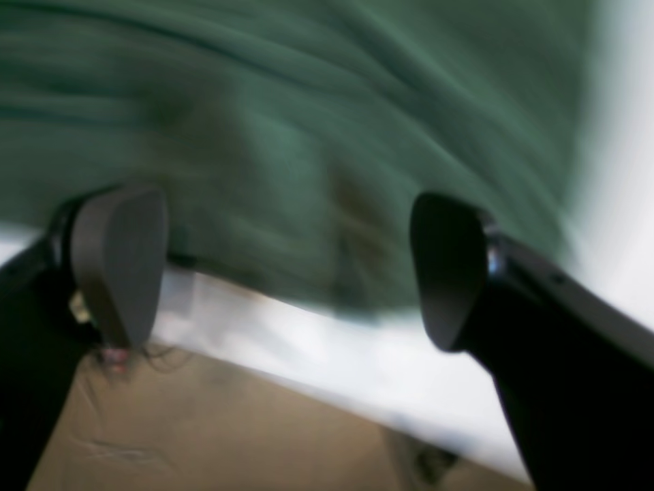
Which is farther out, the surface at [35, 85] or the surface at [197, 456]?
I'd go with the surface at [197, 456].
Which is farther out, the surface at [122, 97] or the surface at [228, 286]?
I'd go with the surface at [228, 286].
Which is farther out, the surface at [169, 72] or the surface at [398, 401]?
I'd go with the surface at [398, 401].
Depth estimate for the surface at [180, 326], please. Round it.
That's 19 cm.
